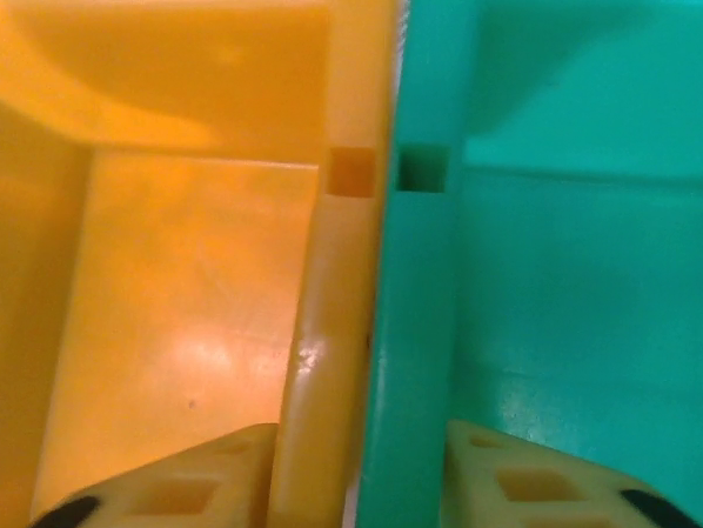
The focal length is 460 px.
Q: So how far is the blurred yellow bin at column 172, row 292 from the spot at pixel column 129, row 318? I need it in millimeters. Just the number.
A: 17
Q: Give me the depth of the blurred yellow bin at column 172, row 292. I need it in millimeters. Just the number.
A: 145
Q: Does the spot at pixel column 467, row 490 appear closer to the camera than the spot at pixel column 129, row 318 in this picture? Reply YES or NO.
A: YES
